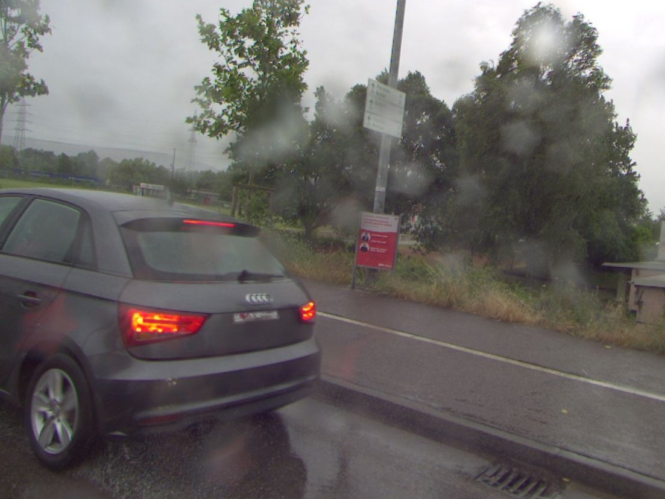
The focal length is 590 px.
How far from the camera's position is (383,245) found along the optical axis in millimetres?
9868

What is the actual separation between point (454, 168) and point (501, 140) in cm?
630

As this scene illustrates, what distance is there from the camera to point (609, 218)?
45807 mm

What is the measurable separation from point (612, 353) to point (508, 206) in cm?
2769

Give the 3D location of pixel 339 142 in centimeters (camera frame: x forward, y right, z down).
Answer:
(4161, 54, -722)

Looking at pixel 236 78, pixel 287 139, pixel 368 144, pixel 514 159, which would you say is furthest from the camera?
pixel 368 144

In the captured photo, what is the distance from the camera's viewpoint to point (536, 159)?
33.4 meters

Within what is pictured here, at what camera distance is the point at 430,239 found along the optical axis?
40426mm

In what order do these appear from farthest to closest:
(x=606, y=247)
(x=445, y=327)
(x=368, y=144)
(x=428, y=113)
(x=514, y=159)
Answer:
1. (x=606, y=247)
2. (x=428, y=113)
3. (x=368, y=144)
4. (x=514, y=159)
5. (x=445, y=327)

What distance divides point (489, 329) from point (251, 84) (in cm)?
750

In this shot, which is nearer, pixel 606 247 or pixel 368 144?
pixel 368 144

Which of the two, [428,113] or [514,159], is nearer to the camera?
[514,159]

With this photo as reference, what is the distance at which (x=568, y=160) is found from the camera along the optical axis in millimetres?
34667

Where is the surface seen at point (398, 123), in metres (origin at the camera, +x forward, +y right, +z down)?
(9.96, 1.13, -2.05)

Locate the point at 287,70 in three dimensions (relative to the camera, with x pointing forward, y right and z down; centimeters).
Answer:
(1241, -89, -356)

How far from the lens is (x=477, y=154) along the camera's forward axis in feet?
106

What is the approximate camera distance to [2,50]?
21.1 m

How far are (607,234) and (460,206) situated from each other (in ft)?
54.9

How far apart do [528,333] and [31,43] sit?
20634 mm

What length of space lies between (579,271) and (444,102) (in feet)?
70.3

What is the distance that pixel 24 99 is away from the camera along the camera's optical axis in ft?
69.7

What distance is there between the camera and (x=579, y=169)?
35829 millimetres

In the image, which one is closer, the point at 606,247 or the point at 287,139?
the point at 287,139
